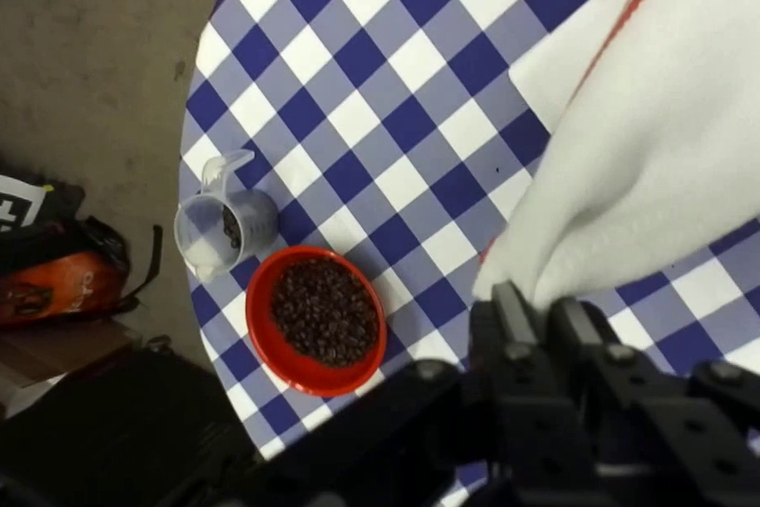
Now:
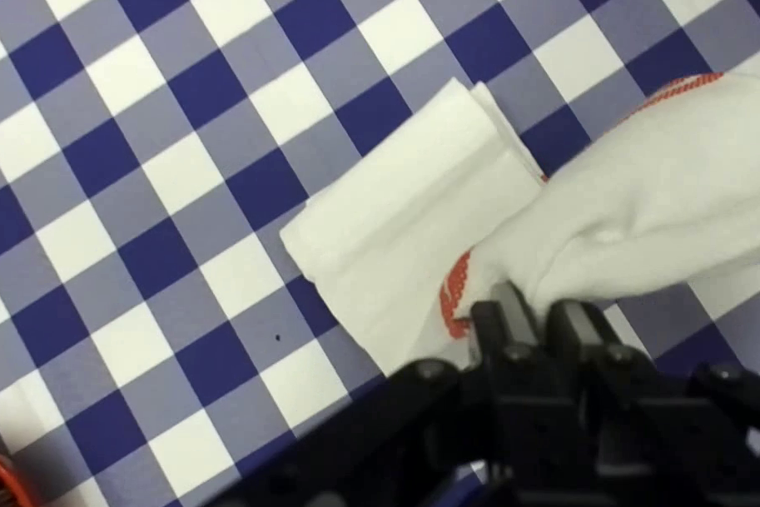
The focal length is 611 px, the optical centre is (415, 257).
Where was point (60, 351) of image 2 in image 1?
[357, 192]
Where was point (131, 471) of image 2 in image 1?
[412, 261]
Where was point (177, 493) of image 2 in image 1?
[443, 272]
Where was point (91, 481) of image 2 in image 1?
[390, 269]
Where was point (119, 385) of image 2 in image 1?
[397, 210]
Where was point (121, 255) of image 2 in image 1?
[385, 125]
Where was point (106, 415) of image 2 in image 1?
[392, 231]
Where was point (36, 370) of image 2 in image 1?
[344, 205]
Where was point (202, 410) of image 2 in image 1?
[452, 221]
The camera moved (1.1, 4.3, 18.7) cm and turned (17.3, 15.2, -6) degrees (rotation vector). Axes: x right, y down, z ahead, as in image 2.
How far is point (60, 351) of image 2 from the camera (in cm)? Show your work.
Match in image 1: (357, 192)
Lens distortion: small
With the camera's turn undone = (357, 192) rotated by (-17.3, -15.2, 6) degrees = (180, 366)
Shift in x = 180 - 60 = 120 px
Pixels from centre = 180 - 415 = -235 px
Depth = (focal length * move right - pixels from centre * move ahead) / shift = (611 * 1.1 - (-235) * 18.7) / 120 = (672.1 - (-4394.5)) / 120 = 5066.6 / 120 = 42.2 cm
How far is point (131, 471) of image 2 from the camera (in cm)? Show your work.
Match in image 1: (412, 261)
Lens distortion: small
With the camera's turn undone = (412, 261) rotated by (-17.3, -15.2, 6) degrees = (230, 447)
Shift in x = 230 - 131 = 99 px
Pixels from centre = 230 - 415 = -185 px
Depth = (focal length * move right - pixels from centre * move ahead) / shift = (611 * 1.1 - (-185) * 18.7) / 99 = (672.1 - (-3459.5)) / 99 = 4131.6 / 99 = 41.7 cm
